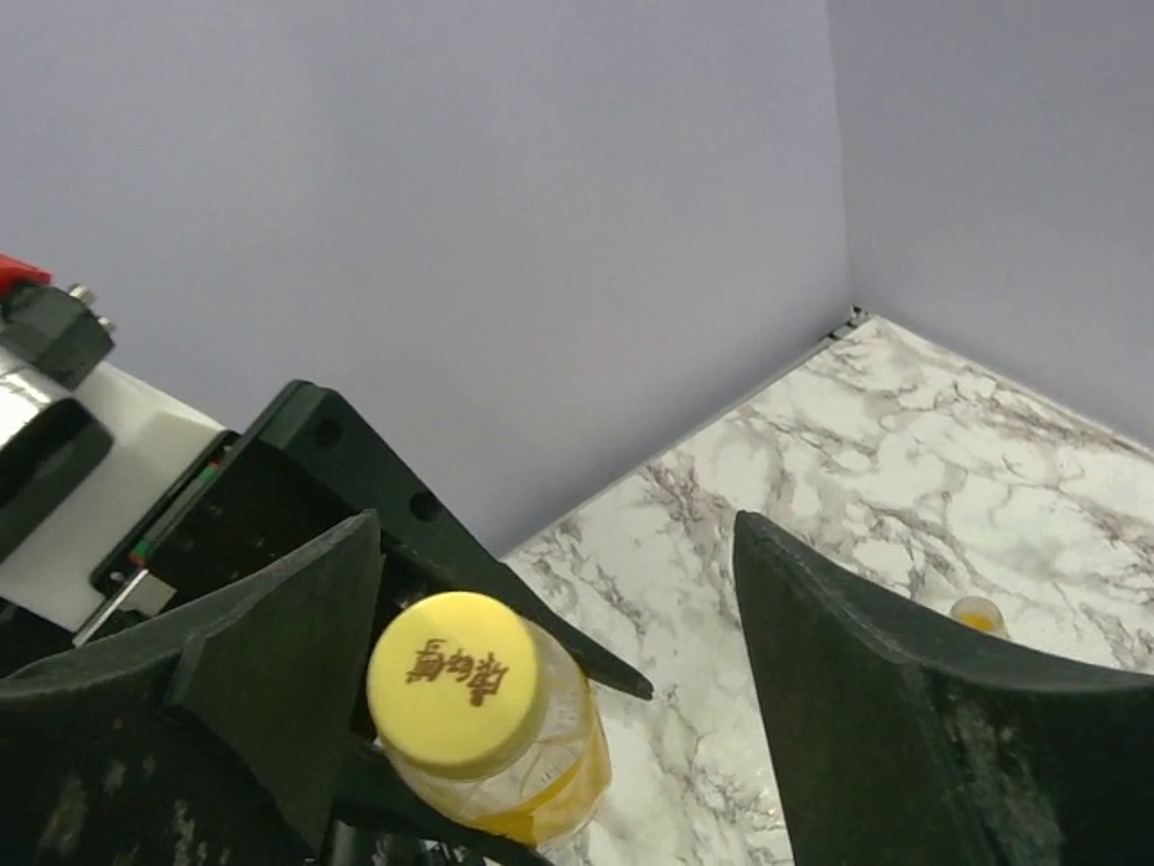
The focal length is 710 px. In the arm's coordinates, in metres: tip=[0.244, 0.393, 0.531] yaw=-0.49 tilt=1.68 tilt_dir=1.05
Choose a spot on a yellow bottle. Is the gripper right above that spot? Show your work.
Yellow bottle: at (482, 708)
Spot straight below the gripper: below the image
Error right in the image ≈ -0.011 m
Error up in the image ≈ -0.040 m (measured in the arm's xy plane; from this camera angle, the point appears above the landing spot)
Image right, in the arm's axes = (cos(yaw), sin(yaw)) = (cos(-0.49), sin(-0.49)) = (0.882, -0.471)
Image up, in the arm's axes = (-sin(yaw), cos(yaw)) = (0.471, 0.882)
Move = error right × image right + error up × image up = -0.011 × (0.882, -0.471) + (-0.040) × (0.471, 0.882) = (-0.029, -0.030) m
New position = tip + move = (0.244, 0.393) + (-0.029, -0.030) = (0.215, 0.363) m
Length of the move = √((-0.029)² + (-0.030)²) = 0.042 m
Lined up (within 0.02 m)? 0.042 ≥ 0.02, so no
